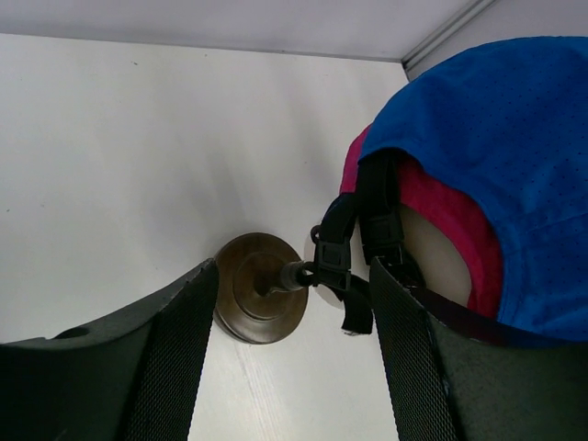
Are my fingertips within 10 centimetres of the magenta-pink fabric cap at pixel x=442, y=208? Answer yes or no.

yes

